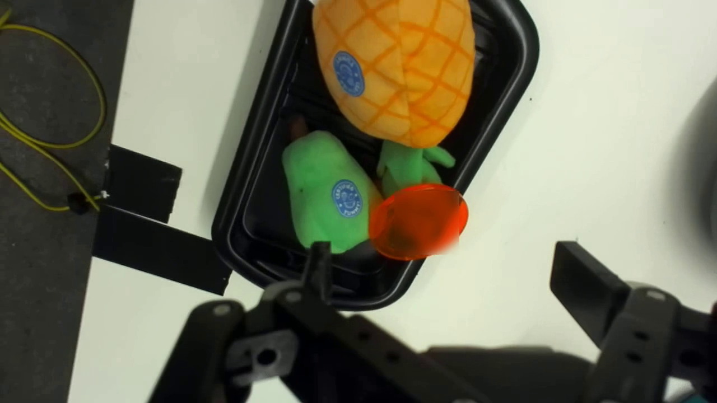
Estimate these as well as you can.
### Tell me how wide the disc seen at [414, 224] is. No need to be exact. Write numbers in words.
seven centimetres

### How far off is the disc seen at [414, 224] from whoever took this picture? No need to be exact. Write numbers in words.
twenty-seven centimetres

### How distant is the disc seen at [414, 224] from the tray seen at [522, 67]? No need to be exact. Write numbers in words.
twelve centimetres

